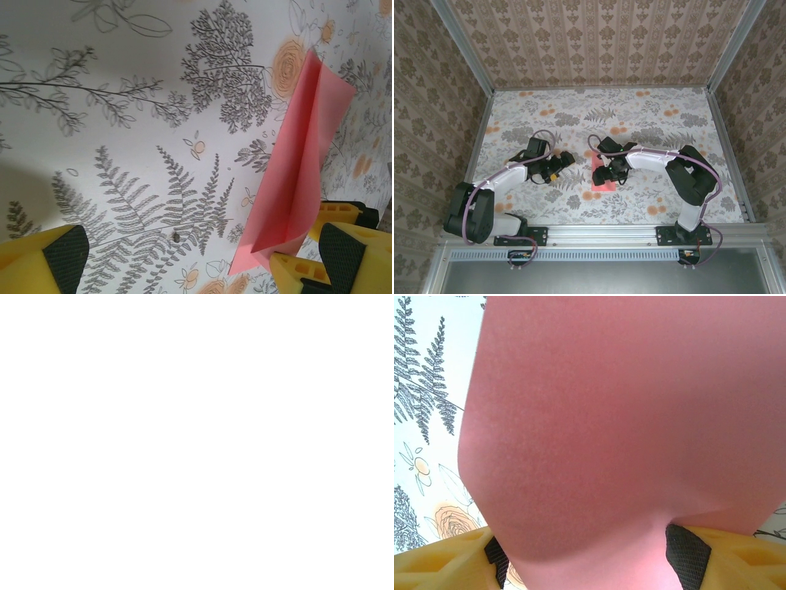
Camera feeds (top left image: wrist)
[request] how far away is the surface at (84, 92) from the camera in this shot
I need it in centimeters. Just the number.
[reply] 9.4
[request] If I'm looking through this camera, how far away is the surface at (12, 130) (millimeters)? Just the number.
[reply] 83
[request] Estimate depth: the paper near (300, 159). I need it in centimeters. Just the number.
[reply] 22.1
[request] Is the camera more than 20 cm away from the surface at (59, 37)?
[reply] No
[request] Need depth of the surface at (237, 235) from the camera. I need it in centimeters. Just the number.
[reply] 19.6
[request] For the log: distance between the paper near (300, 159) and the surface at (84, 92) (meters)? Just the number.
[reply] 0.192
